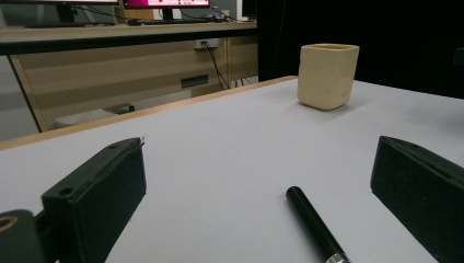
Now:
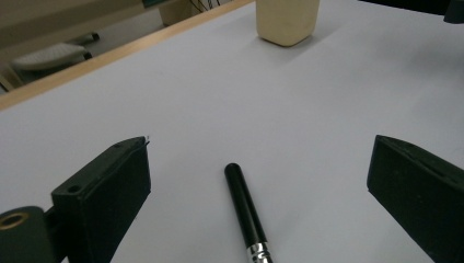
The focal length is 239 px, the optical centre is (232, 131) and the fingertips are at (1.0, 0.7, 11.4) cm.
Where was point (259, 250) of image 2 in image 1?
[340, 260]
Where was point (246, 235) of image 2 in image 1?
[321, 247]
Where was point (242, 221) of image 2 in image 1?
[313, 235]
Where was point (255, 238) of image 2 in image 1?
[333, 249]
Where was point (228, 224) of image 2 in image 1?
[294, 240]
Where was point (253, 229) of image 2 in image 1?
[329, 241]
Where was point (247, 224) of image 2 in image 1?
[320, 237]
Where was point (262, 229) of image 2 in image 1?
[336, 241]
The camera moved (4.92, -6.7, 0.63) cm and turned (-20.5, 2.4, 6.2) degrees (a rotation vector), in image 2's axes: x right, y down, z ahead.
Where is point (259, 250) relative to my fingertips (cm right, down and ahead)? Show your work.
In image 1: (340, 260)
Lens distortion: small
With the camera's turn undone = (340, 260) rotated by (20.5, -2.4, -6.2) degrees = (325, 153)
Parallax in y = 153 - 250 = -97 px
Pixels from centre = 153 - 131 = 22 px
Depth = (focal length × move down - pixels from centre × move ahead) / parallax = (239 × (-6.7) - 22 × 0.63) / (-97) = (-1601.3 - 13.86) / (-97) = -1615.16 / (-97) = 16.7 cm
Right of the camera = (x - centre x) × depth / focal length = (259 - 232) × 16.7 / 239 = 1.9 cm
Down from the camera = (y - centre y) × depth / focal length = (250 - 131) × 16.7 / 239 = 8.3 cm
From the fingertips = (right, down, depth) - fingertips = (1.9, 8.3, 16.7) - (1.0, 0.7, 11.4) = (0.9, 7.6, 5.3) cm
Between the fingers? no
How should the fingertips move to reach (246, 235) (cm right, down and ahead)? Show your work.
In image 1: (321, 247)
Lens distortion: small
With the camera's turn undone = (321, 247) rotated by (20.5, -2.4, -6.2) degrees = (309, 144)
Parallax in y = 144 - 235 = -91 px
Pixels from centre = 144 - 131 = 13 px
Depth = (focal length × move down - pixels from centre × move ahead) / parallax = (239 × (-6.7) - 13 × 0.63) / (-91) = (-1601.3 - 8.19) / (-91) = -1609.49 / (-91) = 17.7 cm
Right of the camera = (x - centre x) × depth / focal length = (246 - 232) × 17.7 / 239 = 1.0 cm
Down from the camera = (y - centre y) × depth / focal length = (235 - 131) × 17.7 / 239 = 7.7 cm
From the fingertips = (right, down, depth) - fingertips = (1.0, 7.7, 17.7) - (1.0, 0.7, 11.4) = (0.0, 7.0, 6.3) cm
Between the fingers? no
